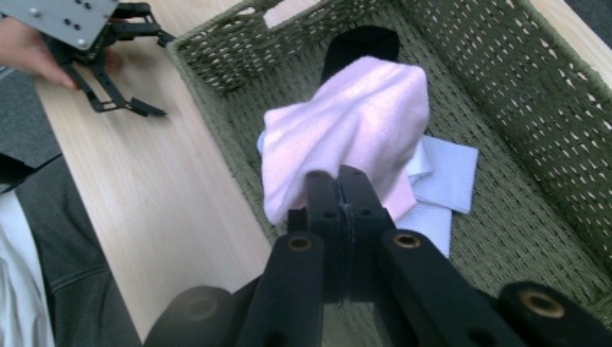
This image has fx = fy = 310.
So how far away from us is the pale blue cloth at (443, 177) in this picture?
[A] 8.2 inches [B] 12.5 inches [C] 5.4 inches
[B] 12.5 inches
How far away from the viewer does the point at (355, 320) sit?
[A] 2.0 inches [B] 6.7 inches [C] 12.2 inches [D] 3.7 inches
[C] 12.2 inches
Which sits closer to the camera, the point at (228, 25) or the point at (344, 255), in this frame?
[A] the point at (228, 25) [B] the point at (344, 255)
[B] the point at (344, 255)
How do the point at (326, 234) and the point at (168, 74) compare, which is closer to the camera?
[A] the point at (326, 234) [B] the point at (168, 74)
[A] the point at (326, 234)
